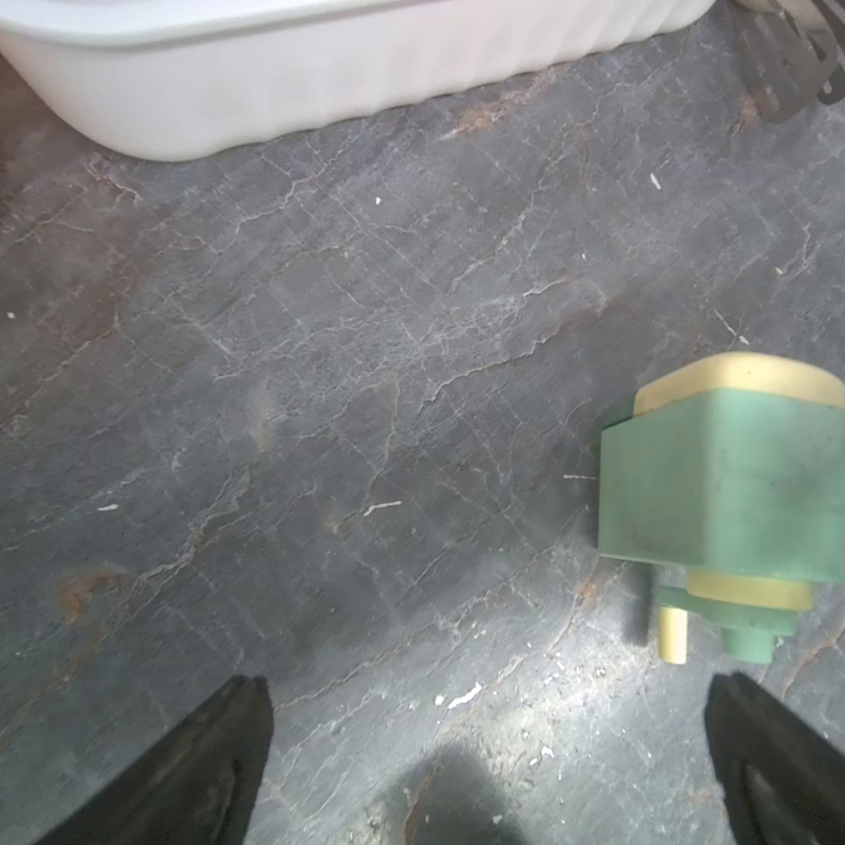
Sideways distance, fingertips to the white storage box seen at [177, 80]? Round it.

left by 9 cm

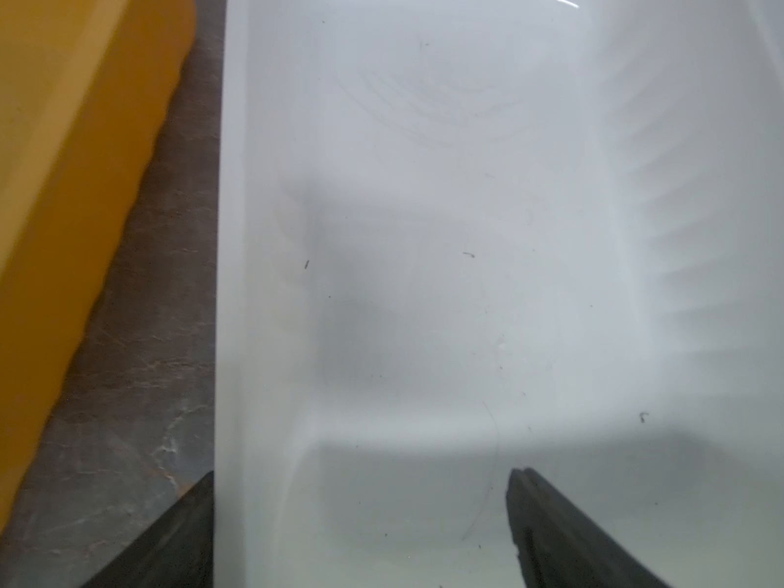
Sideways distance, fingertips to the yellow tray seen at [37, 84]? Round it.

left by 17 cm

